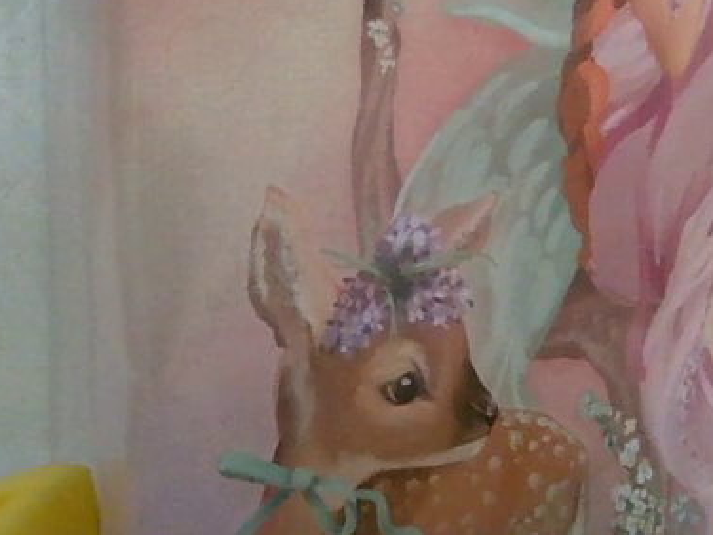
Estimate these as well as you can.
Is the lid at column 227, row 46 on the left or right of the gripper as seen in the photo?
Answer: left
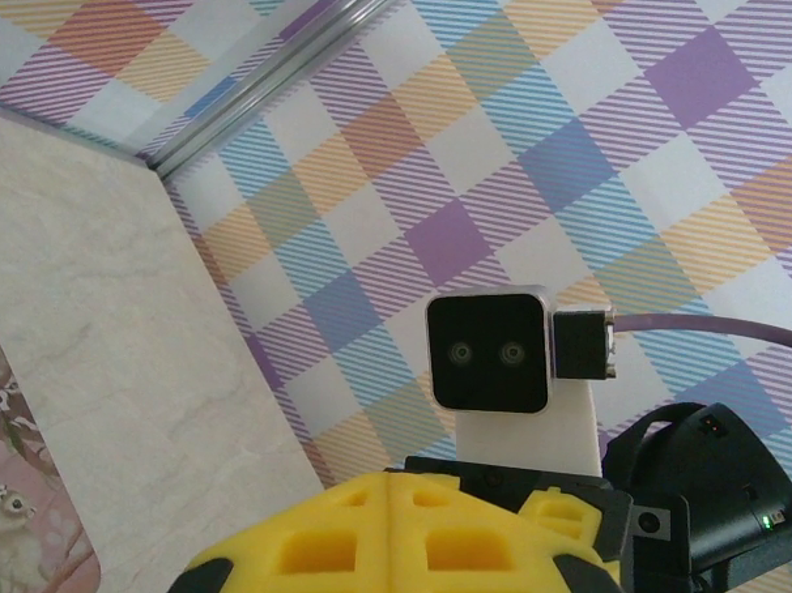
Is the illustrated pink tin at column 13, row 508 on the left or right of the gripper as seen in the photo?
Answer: left
